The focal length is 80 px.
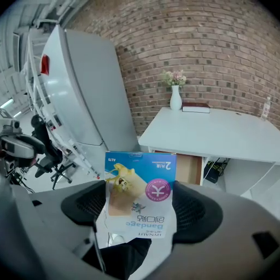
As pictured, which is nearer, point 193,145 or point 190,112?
point 193,145

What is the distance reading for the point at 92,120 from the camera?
508 millimetres

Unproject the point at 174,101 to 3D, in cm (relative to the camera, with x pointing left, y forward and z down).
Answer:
(-30.6, 67.1, -34.7)

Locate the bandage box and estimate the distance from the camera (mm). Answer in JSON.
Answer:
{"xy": [140, 192], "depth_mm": 88}

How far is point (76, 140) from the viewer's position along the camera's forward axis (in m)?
0.72

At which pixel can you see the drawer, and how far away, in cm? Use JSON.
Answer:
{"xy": [189, 169], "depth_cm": 48.9}

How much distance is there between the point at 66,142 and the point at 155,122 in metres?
0.98

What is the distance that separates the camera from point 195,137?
1.267ft

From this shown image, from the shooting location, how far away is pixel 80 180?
1.14 m

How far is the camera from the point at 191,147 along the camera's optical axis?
0.34m

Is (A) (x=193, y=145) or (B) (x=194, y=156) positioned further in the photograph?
(B) (x=194, y=156)

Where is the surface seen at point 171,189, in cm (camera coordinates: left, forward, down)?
(-3.7, 8.6, 5.8)

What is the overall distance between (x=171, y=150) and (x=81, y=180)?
4.965 feet

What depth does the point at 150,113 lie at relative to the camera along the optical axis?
962mm

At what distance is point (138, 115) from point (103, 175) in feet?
3.26

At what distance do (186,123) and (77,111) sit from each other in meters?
0.72

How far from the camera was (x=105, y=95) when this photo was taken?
585mm

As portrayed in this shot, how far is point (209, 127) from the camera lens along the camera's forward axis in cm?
42.7

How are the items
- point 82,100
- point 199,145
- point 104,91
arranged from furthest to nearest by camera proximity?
point 104,91 → point 82,100 → point 199,145
